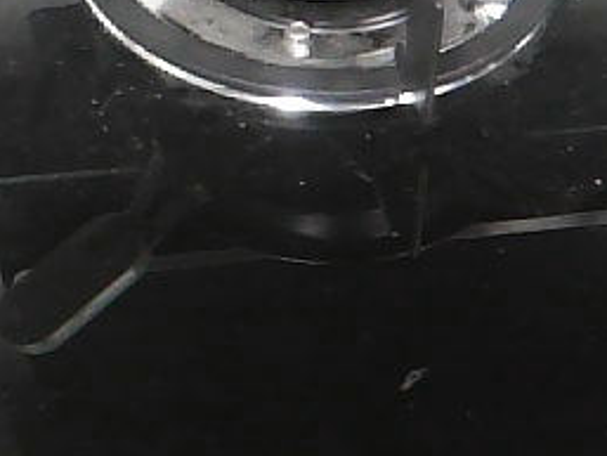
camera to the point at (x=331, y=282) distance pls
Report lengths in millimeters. 344 mm
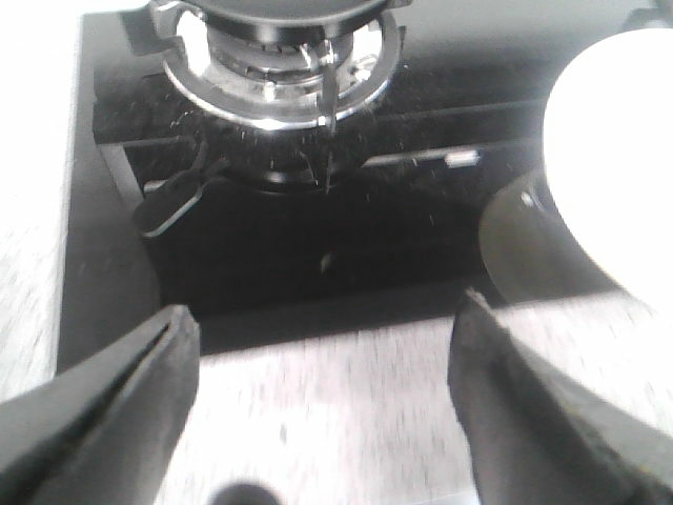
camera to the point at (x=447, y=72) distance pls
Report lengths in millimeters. 400 mm
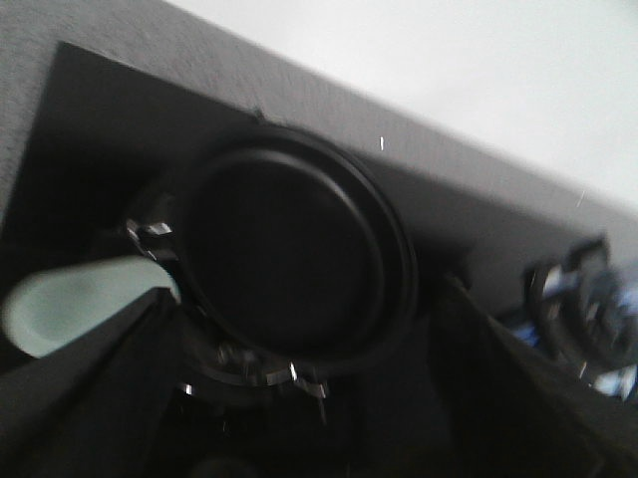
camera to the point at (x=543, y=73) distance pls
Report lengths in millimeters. 570 mm
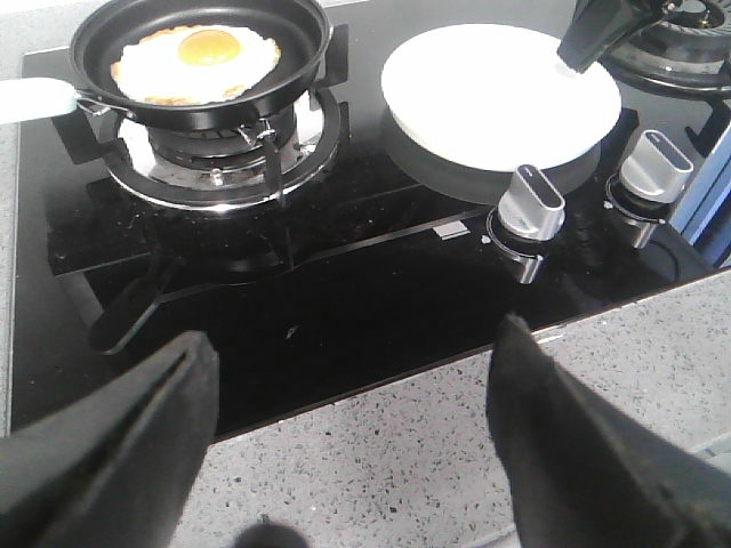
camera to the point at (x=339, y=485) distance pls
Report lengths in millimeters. 265 mm
